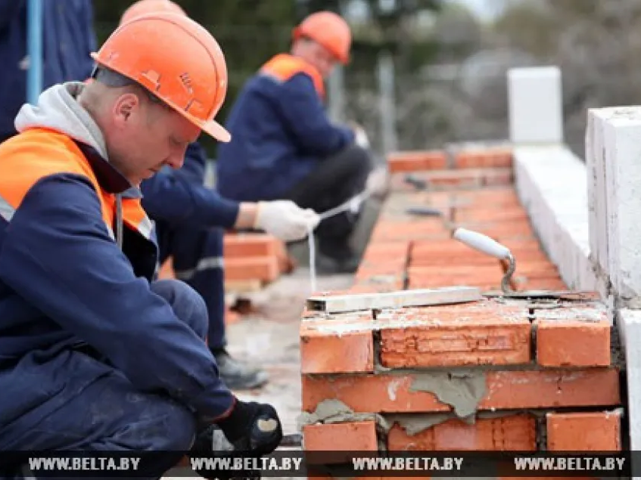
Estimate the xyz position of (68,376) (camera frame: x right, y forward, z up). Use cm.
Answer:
(-55, 288, -30)

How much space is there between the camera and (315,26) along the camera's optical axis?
7.36 metres

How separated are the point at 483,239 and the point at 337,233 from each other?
3575 millimetres

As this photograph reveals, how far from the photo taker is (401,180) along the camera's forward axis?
741 centimetres

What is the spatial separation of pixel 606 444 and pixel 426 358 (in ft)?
1.56

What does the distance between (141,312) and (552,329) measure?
1.01 m

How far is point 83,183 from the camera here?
2787mm

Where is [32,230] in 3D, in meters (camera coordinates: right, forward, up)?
(-0.59, 2.70, 0.02)

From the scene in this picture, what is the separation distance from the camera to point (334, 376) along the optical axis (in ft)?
10.6

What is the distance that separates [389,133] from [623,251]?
1206cm

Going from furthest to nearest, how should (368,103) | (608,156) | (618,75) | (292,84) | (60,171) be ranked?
1. (618,75)
2. (368,103)
3. (292,84)
4. (608,156)
5. (60,171)

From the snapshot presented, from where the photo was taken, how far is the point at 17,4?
5364 millimetres

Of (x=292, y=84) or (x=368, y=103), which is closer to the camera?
(x=292, y=84)

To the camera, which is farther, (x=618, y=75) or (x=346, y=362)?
(x=618, y=75)

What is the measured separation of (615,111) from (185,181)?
1.74 meters

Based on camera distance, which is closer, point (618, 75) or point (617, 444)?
point (617, 444)

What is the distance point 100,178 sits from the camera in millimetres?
2951

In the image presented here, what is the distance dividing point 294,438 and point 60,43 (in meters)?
2.36

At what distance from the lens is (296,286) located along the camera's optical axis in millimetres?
7282

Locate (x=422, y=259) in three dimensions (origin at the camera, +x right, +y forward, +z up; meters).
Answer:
(0.37, 4.75, -0.07)

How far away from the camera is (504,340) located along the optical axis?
3.18 m

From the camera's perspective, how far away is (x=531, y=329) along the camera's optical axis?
125 inches

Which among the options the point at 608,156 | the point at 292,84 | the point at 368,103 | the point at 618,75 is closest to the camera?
the point at 608,156
